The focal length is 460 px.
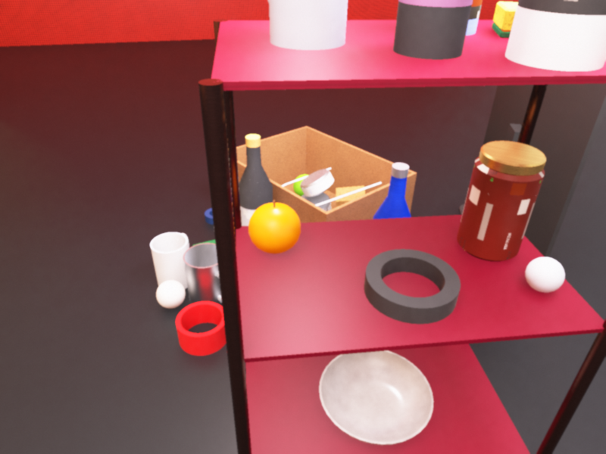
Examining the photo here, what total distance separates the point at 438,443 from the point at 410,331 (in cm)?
29.9

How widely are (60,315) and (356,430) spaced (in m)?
0.624

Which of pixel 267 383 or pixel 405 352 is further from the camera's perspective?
pixel 405 352

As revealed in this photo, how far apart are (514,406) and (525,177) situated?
42.5cm

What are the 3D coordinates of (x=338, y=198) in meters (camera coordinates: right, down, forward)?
(0.088, -0.070, 1.129)

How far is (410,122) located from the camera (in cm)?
188.5

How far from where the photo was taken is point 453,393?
30.50 inches

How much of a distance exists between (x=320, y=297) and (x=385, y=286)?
0.258ft

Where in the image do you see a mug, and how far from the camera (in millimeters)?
(202, 277), 893 millimeters

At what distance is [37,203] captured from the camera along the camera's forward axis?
1.286m

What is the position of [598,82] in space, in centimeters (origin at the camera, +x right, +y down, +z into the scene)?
(22.7, -11.1, 35.3)

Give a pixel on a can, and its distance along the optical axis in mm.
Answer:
[317, 183], 1138 mm

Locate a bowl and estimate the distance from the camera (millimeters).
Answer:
[376,396], 761 millimeters

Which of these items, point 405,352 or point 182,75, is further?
point 182,75

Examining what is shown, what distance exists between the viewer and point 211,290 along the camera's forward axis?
914 millimetres

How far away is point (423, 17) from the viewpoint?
36.9 cm

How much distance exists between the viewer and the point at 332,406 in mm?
730

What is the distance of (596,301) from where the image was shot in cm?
98.3

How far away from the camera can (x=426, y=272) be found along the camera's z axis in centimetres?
58.3

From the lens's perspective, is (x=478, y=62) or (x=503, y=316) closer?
(x=478, y=62)
